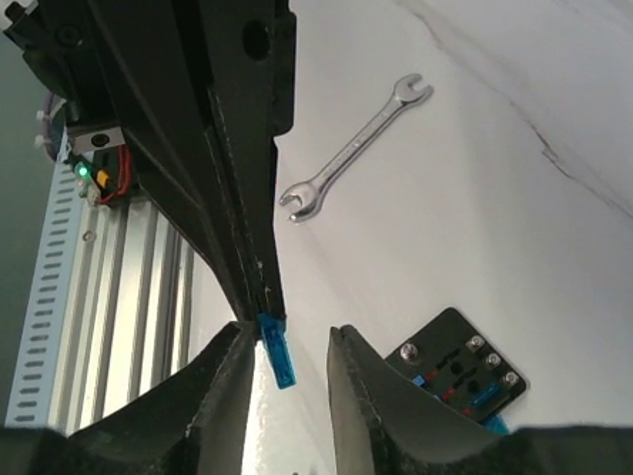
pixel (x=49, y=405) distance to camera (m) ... 0.426
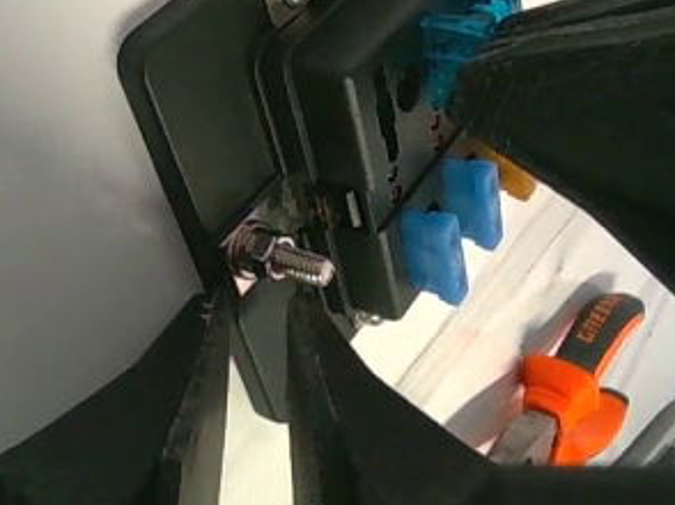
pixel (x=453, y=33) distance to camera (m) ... 0.134
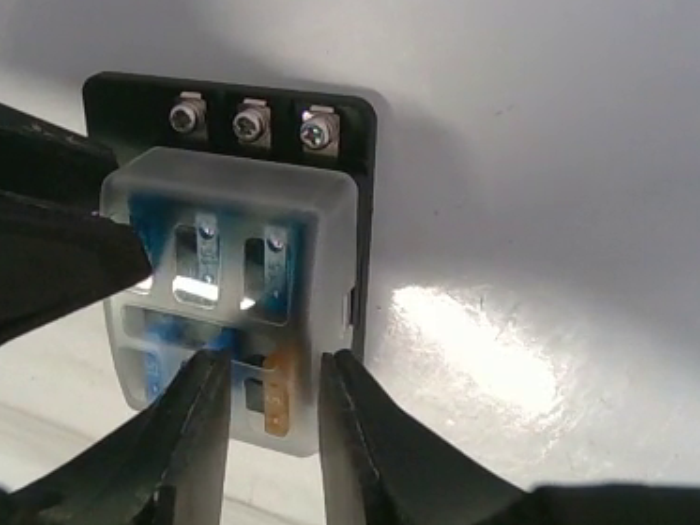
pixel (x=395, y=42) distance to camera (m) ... 0.138
